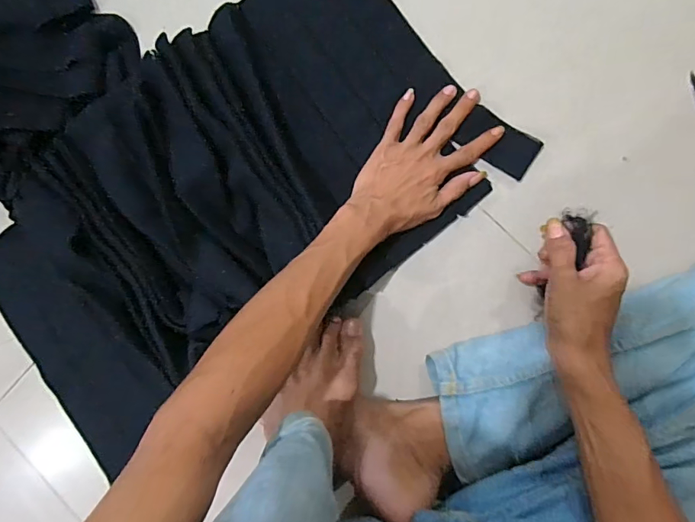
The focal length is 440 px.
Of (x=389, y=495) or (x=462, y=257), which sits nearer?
(x=389, y=495)

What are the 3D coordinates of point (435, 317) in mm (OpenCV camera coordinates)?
(99, 62, 501)

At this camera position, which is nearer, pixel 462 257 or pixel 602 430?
pixel 602 430

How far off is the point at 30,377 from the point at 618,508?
620 mm

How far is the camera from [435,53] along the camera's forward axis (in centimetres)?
47.1

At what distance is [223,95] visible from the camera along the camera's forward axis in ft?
1.532

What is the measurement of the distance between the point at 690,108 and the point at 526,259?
22.5 cm

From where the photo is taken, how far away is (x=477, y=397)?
45.1 cm

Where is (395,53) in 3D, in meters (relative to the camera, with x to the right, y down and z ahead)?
(0.054, -0.234, 0.478)

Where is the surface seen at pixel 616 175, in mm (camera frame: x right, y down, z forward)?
(282, -91, 460)

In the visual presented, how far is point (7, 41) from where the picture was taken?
472 mm

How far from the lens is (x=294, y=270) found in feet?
1.268

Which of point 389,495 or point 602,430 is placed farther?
point 389,495

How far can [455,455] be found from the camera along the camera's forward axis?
0.449 meters

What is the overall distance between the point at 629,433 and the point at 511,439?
4.39 inches

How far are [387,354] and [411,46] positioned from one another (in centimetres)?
34.7

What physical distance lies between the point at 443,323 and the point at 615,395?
0.179 meters

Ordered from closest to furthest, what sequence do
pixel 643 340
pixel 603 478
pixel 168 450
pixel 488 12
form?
pixel 168 450 < pixel 603 478 < pixel 643 340 < pixel 488 12

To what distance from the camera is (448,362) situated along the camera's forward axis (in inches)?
18.40

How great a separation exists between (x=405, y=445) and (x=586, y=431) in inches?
6.55

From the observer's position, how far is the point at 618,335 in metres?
0.417

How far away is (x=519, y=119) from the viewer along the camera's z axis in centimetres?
46.6

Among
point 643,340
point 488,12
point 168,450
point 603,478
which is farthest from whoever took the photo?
point 488,12
